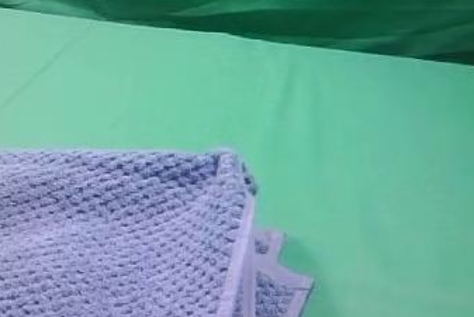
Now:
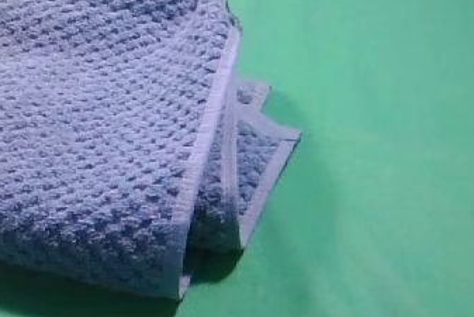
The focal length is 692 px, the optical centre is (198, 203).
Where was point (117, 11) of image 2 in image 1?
[147, 179]
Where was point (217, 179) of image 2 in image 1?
out of view
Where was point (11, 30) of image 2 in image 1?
[57, 199]
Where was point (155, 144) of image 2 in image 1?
[183, 310]
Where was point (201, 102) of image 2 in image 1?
[223, 270]
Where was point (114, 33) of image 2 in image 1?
[145, 198]
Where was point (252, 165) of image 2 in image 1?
[270, 316]
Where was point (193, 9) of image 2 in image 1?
[213, 174]
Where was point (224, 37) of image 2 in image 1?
[241, 207]
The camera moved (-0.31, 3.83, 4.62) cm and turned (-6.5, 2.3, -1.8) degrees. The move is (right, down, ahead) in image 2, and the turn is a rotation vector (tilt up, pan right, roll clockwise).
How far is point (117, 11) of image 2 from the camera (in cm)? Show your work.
In image 1: (147, 179)
Lens distortion: small
Corrected for the turn = (147, 179) rotated by (6.5, -2.3, 1.8) degrees = (120, 97)
Disparity in y = 97 − 11 = 86 px
Pixels from centre = 97 − 203 = -106 px
Depth = (focal length × move down − pixels from centre × move ahead) ÷ disparity = (692 × 3.83 − (-106) × 4.62) ÷ 86 = (2650.36 − (-489.72)) ÷ 86 = 3140.08 ÷ 86 = 36.5 cm
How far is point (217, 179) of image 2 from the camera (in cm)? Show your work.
In image 1: out of view, so can't triangulate
Depth ≈ 29.1 cm
